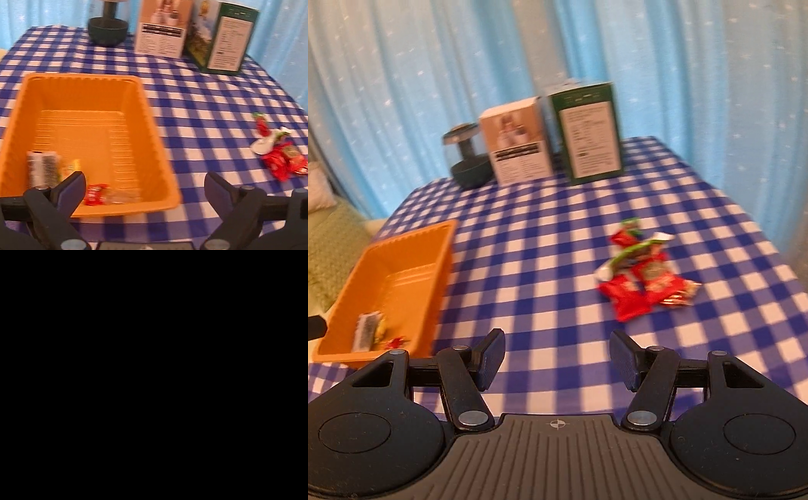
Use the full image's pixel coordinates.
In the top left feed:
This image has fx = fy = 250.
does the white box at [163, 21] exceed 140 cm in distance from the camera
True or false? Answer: false
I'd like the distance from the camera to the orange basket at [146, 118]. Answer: around 37.1 cm
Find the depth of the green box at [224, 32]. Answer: around 58.1 cm
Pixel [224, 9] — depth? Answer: around 53.6 cm
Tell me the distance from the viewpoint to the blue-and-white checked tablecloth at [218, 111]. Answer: around 52.6 cm
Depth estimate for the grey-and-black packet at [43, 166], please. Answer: around 30.9 cm
